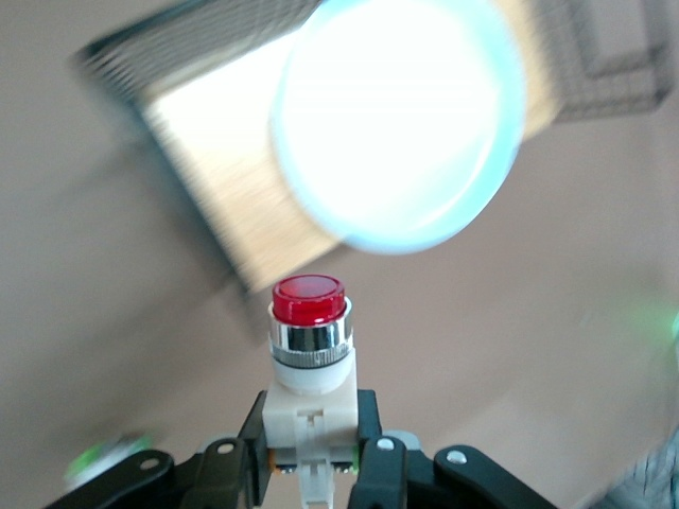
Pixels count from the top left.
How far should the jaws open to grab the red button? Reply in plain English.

The real-world width of the red button is close to 2.2 centimetres.

